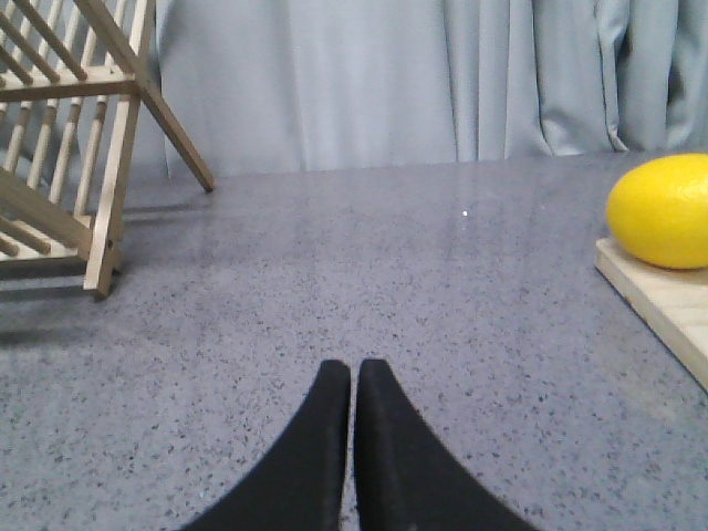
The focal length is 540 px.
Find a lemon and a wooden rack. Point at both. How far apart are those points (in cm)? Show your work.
Lemon: pixel (657, 204), depth ≈ 30.8 cm
Wooden rack: pixel (68, 52), depth ≈ 42.1 cm
Offset in the image plane ≈ 40.8 cm
Depth offset = 42.1 - 30.8 = 11.3 cm
Distance = √(offset in the image plane² + depth offset²) = √(40.8² + 11.3²) = 42.3 cm
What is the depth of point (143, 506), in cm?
21.8
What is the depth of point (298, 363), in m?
0.302
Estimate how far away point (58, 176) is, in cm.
44.4
